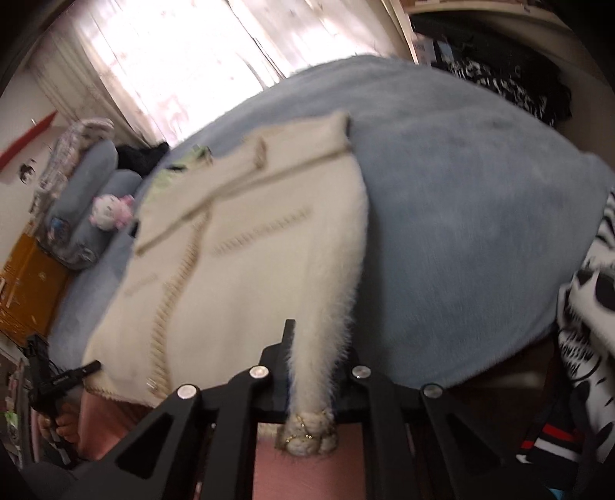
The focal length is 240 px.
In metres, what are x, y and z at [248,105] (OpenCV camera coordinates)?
(-0.277, -0.738, 0.891)

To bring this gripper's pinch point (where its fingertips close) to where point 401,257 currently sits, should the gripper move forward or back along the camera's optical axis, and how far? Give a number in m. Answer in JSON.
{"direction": "forward", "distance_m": 0.044}

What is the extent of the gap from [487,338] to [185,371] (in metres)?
0.236

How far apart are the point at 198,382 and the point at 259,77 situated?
1.524 m

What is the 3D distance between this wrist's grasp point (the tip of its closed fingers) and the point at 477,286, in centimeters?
11.6

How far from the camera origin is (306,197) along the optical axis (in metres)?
0.284

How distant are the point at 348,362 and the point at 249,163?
427mm

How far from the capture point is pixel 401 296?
15.6 cm

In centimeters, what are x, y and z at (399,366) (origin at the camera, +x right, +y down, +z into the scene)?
(5.7, 6.3, 13.1)

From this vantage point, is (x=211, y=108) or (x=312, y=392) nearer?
(x=312, y=392)

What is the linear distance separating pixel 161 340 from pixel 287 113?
64.8 cm

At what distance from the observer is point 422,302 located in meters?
0.146

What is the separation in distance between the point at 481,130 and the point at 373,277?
30.0 cm

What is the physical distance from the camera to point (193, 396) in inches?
2.47

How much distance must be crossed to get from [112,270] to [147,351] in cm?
59.4

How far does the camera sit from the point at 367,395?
0.226 feet

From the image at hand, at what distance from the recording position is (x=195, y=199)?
439 millimetres

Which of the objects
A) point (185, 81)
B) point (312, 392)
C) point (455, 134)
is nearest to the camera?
point (312, 392)

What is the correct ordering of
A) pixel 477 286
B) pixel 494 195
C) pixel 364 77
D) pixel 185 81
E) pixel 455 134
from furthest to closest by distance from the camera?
pixel 185 81 → pixel 364 77 → pixel 455 134 → pixel 494 195 → pixel 477 286

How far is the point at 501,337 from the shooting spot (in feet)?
0.345

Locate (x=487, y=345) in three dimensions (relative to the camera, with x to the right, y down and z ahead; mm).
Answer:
(109, 49, 108)

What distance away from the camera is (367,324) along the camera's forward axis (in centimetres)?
15.6

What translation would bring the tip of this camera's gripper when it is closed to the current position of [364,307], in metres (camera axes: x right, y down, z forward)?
(0.039, -0.007, 0.036)

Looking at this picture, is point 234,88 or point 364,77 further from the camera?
point 234,88

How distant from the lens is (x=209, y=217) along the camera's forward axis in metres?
0.374

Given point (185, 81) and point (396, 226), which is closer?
point (396, 226)

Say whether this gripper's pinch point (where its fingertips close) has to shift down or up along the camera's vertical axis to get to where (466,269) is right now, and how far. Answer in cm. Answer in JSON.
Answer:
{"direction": "up", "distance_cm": 3.3}
